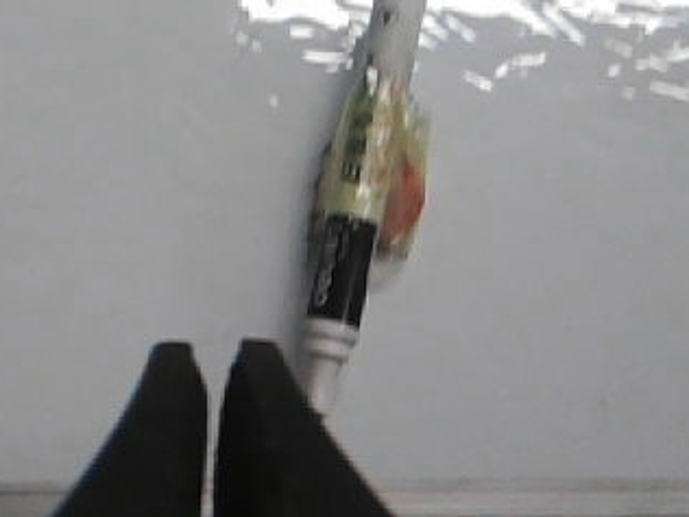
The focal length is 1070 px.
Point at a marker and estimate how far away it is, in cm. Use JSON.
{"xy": [360, 173], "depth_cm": 29.1}
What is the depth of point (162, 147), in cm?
31.7
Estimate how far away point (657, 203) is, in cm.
31.8
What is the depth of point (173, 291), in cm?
30.2
